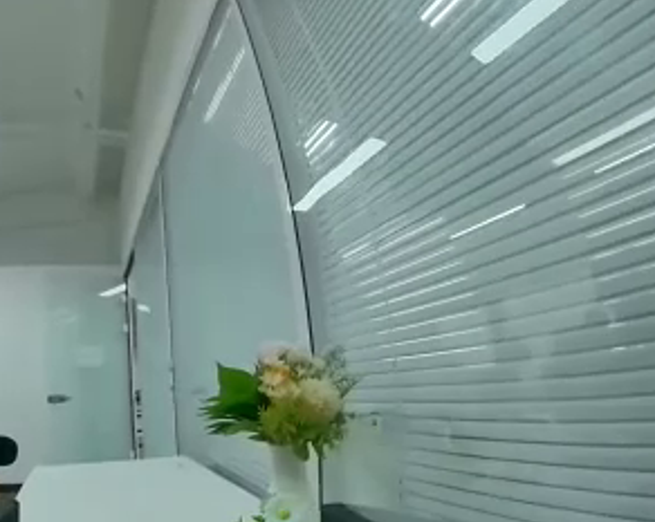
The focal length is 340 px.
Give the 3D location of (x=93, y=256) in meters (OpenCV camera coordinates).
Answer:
(-2.033, -0.125, 2.566)

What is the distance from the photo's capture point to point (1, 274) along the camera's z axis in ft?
6.509

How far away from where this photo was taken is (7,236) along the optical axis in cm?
211.2

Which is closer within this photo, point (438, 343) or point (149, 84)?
point (438, 343)

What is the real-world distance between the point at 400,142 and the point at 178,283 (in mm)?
1159

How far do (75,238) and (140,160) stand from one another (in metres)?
1.244

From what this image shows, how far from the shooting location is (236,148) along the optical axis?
3.076 feet

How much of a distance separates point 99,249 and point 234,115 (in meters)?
2.443

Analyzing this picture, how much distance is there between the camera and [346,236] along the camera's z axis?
59.2 centimetres

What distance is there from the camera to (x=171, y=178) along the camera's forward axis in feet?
4.870

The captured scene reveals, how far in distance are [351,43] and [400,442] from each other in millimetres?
625

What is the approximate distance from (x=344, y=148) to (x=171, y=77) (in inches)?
47.64

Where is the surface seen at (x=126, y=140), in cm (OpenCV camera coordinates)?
(-144.6, -102.4, 232.7)

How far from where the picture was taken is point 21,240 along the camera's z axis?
218.1 cm

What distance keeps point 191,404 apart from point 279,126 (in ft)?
3.352

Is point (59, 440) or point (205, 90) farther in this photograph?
point (59, 440)

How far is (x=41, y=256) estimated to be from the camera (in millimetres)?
2262

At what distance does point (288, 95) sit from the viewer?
2.431 ft

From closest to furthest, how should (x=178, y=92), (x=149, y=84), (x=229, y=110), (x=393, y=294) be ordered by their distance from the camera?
(x=393, y=294) < (x=229, y=110) < (x=178, y=92) < (x=149, y=84)

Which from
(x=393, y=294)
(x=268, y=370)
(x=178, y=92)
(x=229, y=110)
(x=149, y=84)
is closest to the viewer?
(x=268, y=370)

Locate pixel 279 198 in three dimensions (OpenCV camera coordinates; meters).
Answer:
(-0.099, -0.138, 0.765)

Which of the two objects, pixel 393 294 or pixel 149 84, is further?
pixel 149 84

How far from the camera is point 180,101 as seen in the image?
1333 mm
